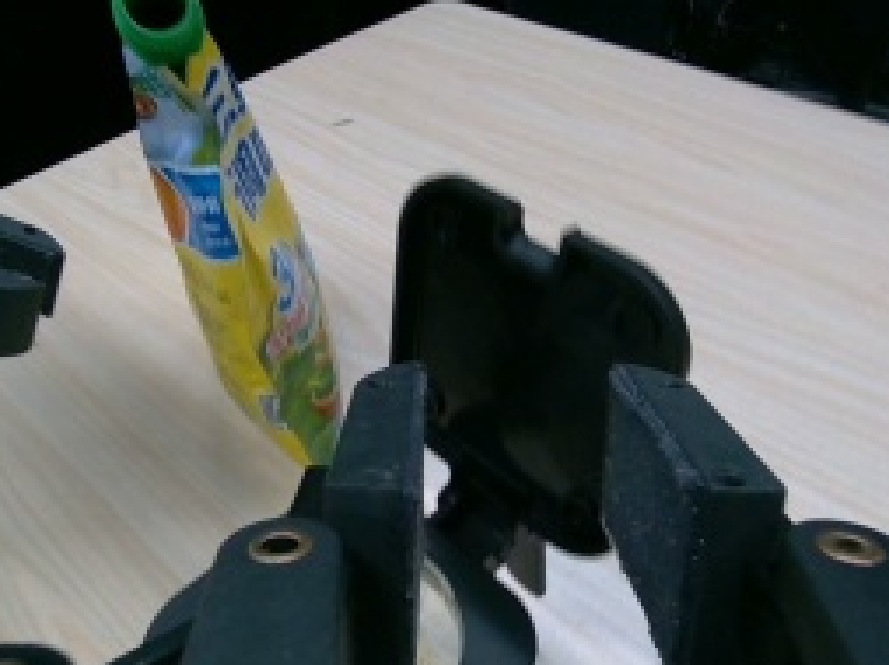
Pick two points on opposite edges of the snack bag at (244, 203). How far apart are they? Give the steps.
Physical span ≈ 4.0 cm
Edge pixels: (170, 229), (286, 190)
Span in pixels = √((286 - 170)² + (229 - 190)²) = 122 px
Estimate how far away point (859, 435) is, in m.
0.310
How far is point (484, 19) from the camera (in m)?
0.631
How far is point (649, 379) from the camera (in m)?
0.095
